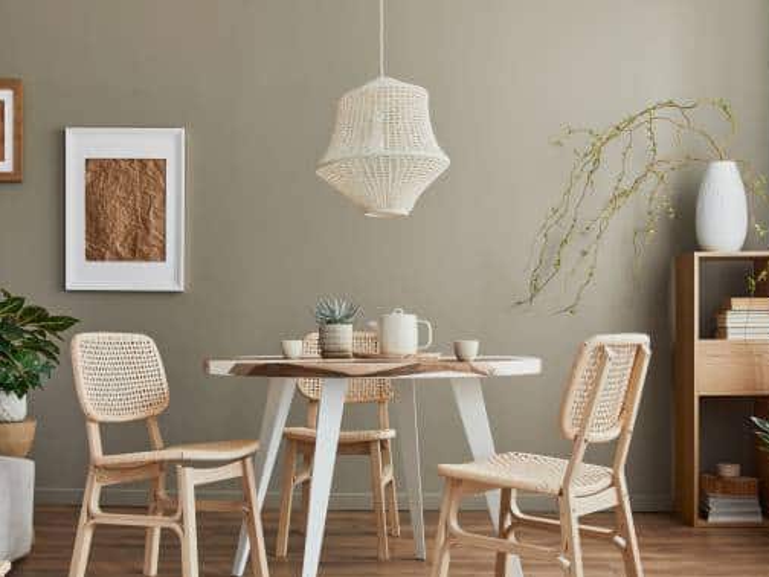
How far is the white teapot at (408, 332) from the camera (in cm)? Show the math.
Endpoints: (377, 332), (433, 332)
Actual size ~ 17.1 cm
Size in the image = 433 - 377 = 56 px
Focal length ~ 1030 px
Depth = focal length * actual size / size in the image = 1030 * 17.1 / 56 = 314.5 cm
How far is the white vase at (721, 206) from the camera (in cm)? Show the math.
Endpoints: (722, 160), (721, 252)
Actual size ~ 38.6 cm
Size in the image = sqrt((722 - 721)**2 + (252 - 160)**2) = 92 px
Depth = focal length * actual size / size in the image = 1030 * 38.6 / 92 = 432.2 cm
